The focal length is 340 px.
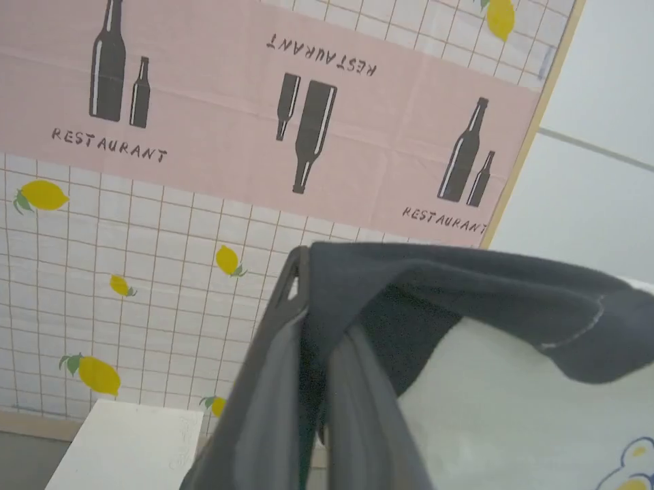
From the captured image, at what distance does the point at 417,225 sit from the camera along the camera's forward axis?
2.118 ft

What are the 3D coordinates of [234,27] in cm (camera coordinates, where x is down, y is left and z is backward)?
(-32.3, 13.6, -46.7)

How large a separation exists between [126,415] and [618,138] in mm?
1192

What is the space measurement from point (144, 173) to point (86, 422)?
498 mm

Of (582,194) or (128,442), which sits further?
(582,194)

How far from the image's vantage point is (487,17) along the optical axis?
0.535m

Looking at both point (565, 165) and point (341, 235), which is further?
point (565, 165)

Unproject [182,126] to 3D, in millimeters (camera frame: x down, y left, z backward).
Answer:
(-188, 227, -501)

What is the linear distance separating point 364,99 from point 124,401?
752 millimetres

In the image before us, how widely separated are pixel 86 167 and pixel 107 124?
78 mm

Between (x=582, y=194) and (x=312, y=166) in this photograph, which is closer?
(x=312, y=166)

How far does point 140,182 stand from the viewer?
20.36 inches

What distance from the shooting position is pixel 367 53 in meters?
0.519

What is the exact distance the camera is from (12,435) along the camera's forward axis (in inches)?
25.36

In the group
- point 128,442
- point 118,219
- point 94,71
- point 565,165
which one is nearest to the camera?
point 94,71

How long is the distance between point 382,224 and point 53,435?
2.718ft

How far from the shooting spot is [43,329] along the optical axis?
57.2 centimetres

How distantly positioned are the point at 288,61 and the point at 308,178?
0.186 m

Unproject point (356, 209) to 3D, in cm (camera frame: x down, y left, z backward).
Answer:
(-6.6, -5.3, -61.0)

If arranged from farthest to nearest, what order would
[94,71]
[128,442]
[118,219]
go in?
1. [128,442]
2. [118,219]
3. [94,71]

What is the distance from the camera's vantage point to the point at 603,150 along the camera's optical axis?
0.751 metres

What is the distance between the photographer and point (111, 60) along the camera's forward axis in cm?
44.9

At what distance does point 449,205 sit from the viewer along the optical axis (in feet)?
2.116
